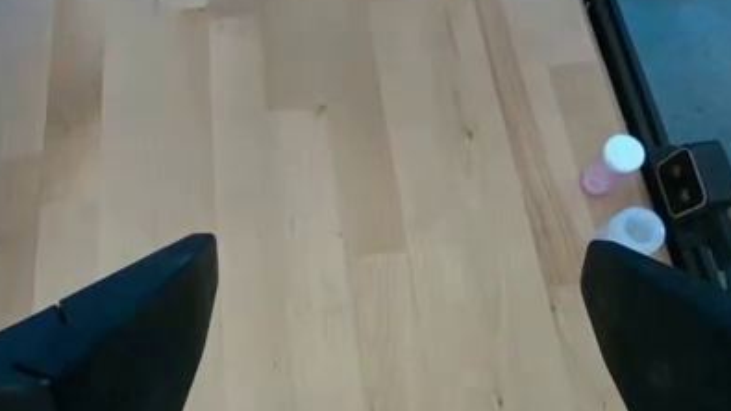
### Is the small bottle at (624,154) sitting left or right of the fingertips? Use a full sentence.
Relative to my fingers, the small bottle at (624,154) is on my right.

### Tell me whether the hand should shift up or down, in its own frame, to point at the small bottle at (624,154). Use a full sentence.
To aim directly at the small bottle at (624,154), the end effector must shift, in its own frame, down.

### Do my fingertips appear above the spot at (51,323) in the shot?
Yes.

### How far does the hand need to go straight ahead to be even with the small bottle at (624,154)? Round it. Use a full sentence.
The forward offset of the small bottle at (624,154) from the gripper's fingertips along the tool axis is 29 centimetres.

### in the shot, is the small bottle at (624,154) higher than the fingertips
Yes.

